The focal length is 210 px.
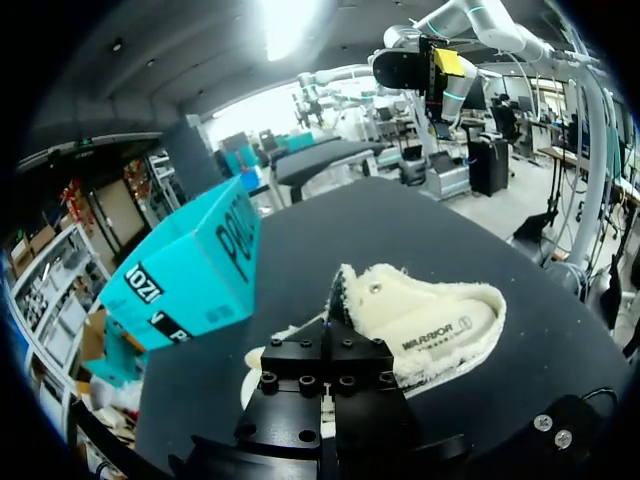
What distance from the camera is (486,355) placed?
0.451 feet

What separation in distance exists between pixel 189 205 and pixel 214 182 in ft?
3.378

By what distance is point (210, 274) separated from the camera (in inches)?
9.72

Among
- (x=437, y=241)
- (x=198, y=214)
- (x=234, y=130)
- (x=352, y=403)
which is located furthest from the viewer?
(x=234, y=130)

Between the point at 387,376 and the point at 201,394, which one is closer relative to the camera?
the point at 387,376

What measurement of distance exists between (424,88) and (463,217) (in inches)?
9.55

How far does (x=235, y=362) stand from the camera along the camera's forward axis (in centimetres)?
23.4

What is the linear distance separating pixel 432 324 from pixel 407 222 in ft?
0.840

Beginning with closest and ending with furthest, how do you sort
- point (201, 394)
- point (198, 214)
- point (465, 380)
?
point (465, 380)
point (201, 394)
point (198, 214)

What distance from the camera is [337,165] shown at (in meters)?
1.195

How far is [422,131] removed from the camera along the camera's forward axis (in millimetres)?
1714

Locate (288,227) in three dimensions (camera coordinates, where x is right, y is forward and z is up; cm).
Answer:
(-9.4, 52.4, 4.5)

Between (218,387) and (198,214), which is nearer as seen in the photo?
(218,387)

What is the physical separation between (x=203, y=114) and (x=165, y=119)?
2.968 ft

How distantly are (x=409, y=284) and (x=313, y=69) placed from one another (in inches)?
195.91

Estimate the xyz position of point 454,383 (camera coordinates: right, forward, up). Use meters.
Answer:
(0.119, 0.138, -0.128)

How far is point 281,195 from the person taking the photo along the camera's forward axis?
1.338 metres

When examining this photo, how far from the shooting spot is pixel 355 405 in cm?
5.5

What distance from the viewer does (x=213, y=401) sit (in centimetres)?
18.4

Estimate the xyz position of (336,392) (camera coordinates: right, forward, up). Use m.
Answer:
(0.004, 0.062, -0.052)

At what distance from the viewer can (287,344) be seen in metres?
0.082

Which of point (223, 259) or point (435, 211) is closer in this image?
point (223, 259)

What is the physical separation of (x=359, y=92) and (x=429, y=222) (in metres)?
1.929
